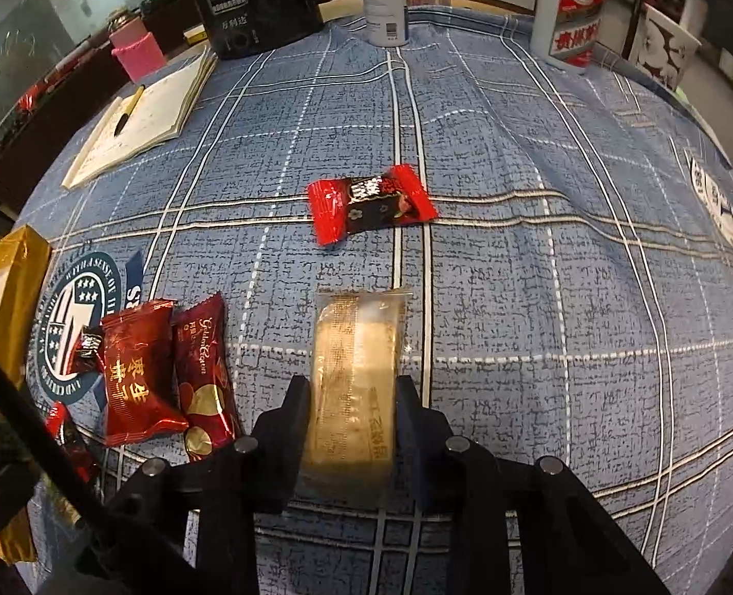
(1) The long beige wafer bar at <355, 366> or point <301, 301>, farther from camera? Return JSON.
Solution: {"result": "point <301, 301>"}
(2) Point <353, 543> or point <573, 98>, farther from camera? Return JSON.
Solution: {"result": "point <573, 98>"}
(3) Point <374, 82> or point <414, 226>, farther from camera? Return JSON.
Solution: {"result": "point <374, 82>"}
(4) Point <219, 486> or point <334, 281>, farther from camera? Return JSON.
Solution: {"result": "point <334, 281>"}
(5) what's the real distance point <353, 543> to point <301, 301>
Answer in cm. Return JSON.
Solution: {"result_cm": 11.2}
